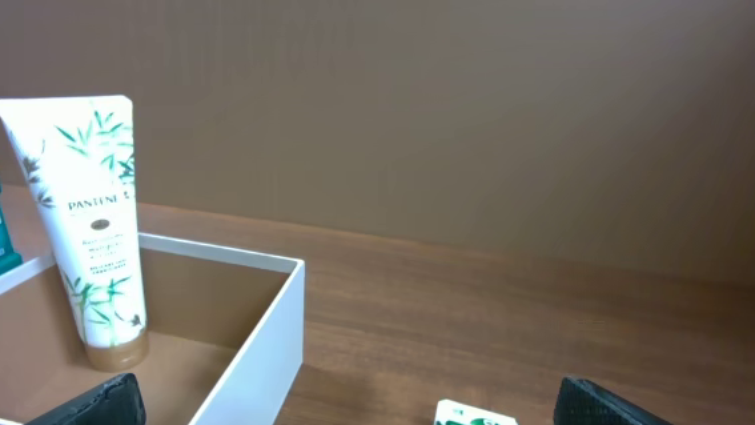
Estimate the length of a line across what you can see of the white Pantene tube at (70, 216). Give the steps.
Actual size ≈ 17.5 cm
Edges: (62, 98), (79, 332)
Apparent size = sqrt((79 - 62)^2 + (332 - 98)^2) = 235 px
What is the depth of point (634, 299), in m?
0.527
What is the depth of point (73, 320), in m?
0.347
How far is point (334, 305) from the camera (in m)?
0.465
